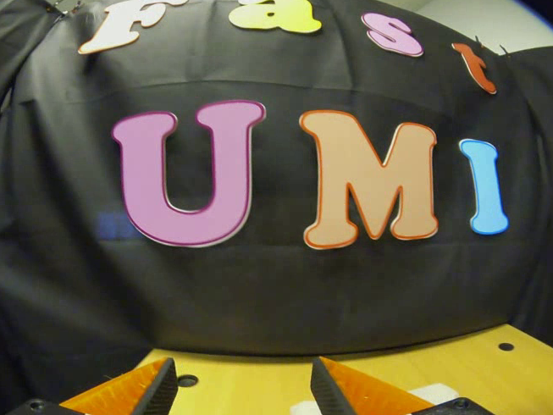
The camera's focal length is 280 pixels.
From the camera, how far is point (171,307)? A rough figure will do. 52cm
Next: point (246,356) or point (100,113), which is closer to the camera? point (100,113)
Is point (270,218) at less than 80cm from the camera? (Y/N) Y
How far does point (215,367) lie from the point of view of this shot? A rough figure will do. 51cm
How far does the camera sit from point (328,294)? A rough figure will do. 54cm
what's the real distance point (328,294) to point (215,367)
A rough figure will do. 32cm
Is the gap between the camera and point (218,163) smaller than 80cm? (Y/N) Y
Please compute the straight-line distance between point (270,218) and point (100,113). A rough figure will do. 46cm
